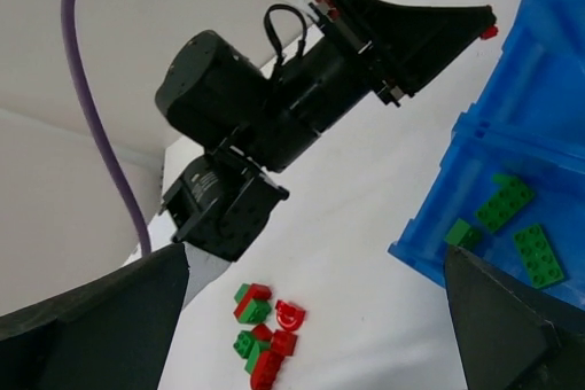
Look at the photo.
Question: For a two-finger grasp, how wide is the green lego seen at x=544, y=270 in centimetres?
Answer: 3.0

Question: How long is the green lego seen at x=544, y=270 from one end to the other in centimetres?
Answer: 6.2

Question: the green lego seen at x=544, y=270 vs the square green plastic brick seen at x=258, y=310, which is further away
Answer: square green plastic brick

